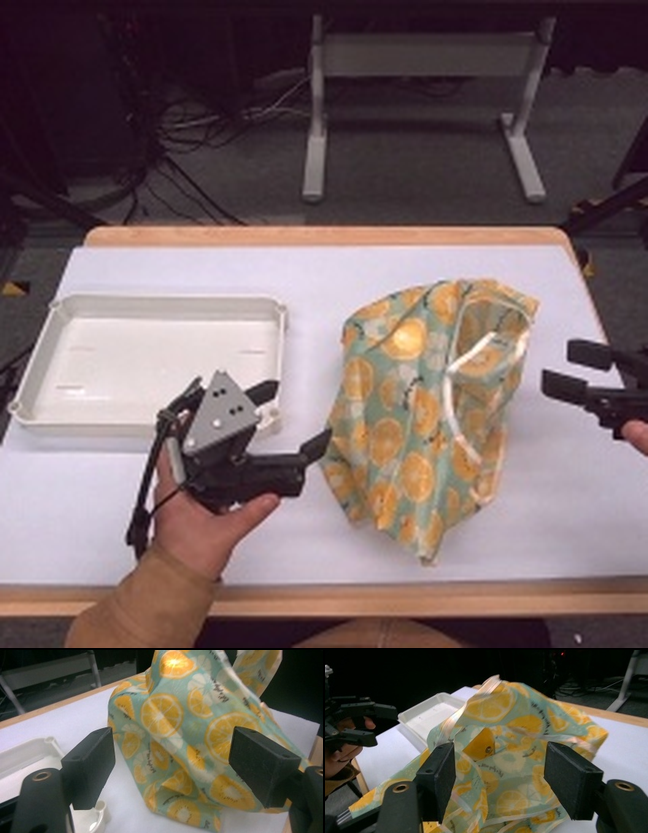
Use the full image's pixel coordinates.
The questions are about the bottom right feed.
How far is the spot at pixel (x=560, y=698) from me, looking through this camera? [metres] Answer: I'd say 1.769 m.
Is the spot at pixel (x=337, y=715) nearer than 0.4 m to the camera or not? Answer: Yes.
